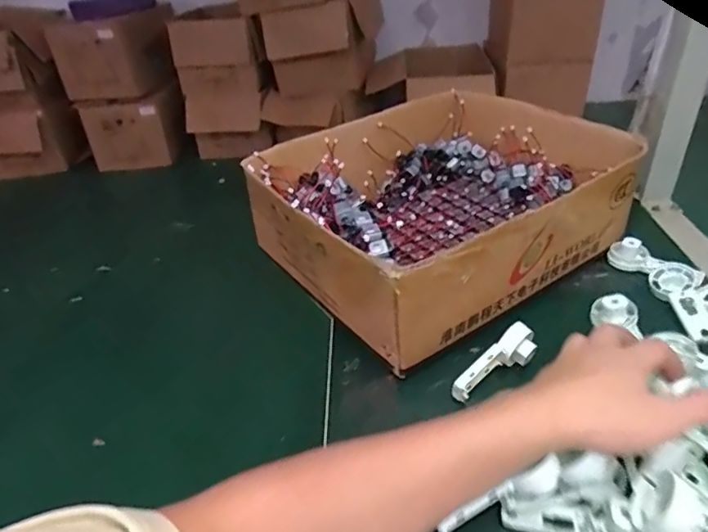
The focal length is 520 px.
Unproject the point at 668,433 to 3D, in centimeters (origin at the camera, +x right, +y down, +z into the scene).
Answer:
(19.3, 10.3, 32.2)

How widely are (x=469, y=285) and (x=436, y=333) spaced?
0.170 ft

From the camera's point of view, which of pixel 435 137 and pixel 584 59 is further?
pixel 584 59

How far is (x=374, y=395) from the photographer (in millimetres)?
466

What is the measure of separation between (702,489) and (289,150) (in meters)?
0.513

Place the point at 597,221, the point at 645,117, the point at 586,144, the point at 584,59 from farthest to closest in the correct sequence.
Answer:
the point at 584,59 > the point at 645,117 > the point at 586,144 > the point at 597,221

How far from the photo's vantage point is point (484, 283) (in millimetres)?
463

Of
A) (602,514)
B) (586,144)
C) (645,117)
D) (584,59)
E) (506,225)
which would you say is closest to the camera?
(602,514)

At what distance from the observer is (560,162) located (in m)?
0.643

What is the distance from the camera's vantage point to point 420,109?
0.716m

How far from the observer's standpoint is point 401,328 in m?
0.433

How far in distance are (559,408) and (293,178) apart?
0.412 m

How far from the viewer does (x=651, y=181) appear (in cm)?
67.7

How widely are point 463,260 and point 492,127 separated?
1.093 feet

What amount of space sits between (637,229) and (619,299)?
0.752ft

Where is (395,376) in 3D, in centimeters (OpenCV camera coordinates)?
(3.7, 10.0, 47.3)

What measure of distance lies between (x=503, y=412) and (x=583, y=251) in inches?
11.79

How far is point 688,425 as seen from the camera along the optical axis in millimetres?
323

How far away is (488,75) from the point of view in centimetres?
251.0

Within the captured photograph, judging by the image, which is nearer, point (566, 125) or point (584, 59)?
point (566, 125)

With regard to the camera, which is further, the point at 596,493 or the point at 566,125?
the point at 566,125

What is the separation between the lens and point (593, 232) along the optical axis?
1.810 feet

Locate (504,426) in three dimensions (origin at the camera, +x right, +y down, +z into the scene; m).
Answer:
(0.091, 0.097, 0.317)
